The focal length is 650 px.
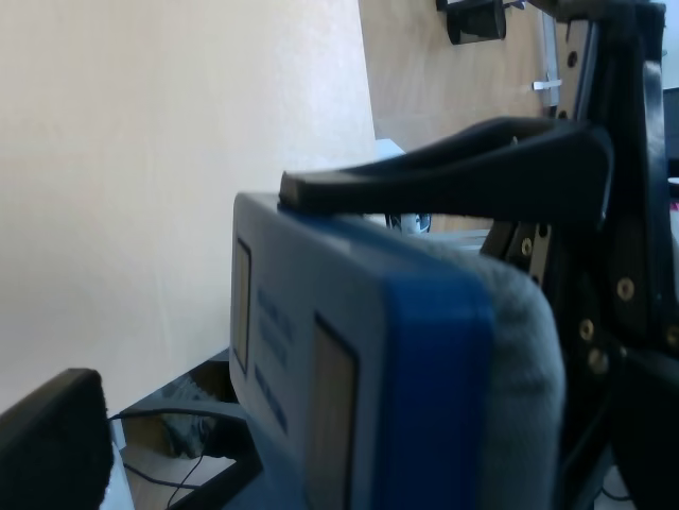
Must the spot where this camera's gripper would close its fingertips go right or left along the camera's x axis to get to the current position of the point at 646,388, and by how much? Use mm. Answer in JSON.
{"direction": "right", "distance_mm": 47}

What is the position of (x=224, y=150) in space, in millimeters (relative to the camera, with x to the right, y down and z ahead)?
(-108, -97, 594)

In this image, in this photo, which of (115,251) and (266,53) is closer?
(115,251)

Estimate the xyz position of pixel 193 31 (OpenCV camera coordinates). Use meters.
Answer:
(-0.129, -0.194, 0.563)

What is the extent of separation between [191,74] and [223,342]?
0.235m

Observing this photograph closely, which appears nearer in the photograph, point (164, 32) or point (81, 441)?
point (81, 441)

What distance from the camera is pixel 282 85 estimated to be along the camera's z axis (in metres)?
0.685

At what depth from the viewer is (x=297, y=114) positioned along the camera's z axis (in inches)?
27.91

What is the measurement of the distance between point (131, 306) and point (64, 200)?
9.5 centimetres

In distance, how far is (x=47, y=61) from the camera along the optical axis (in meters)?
0.432

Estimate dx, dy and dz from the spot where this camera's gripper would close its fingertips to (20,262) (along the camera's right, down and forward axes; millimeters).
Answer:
(-205, -24, 289)

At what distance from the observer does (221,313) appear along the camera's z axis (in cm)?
58.1

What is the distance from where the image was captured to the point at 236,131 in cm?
61.1

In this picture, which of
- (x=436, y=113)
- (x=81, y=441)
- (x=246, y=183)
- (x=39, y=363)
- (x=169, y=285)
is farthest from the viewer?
(x=436, y=113)

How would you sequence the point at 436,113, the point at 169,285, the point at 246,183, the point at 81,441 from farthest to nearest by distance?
the point at 436,113 > the point at 246,183 > the point at 169,285 > the point at 81,441

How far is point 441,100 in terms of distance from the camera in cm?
362.7

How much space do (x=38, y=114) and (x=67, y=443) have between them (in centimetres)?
37.7

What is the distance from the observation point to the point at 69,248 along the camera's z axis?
44.2cm

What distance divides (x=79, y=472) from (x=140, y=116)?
43.7 cm

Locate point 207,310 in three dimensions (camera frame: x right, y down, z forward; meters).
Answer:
(-0.118, 0.047, 0.565)

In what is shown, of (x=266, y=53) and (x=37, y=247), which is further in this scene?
(x=266, y=53)

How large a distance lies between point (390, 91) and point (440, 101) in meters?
0.648

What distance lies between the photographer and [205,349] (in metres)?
0.560

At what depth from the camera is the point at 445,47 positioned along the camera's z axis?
3.712 meters

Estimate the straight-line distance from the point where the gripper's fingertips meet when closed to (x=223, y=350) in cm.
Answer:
47.8

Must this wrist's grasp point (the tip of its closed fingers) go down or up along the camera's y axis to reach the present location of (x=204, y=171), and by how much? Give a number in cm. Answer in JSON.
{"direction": "up", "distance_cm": 10.2}

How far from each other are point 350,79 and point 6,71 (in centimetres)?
48.8
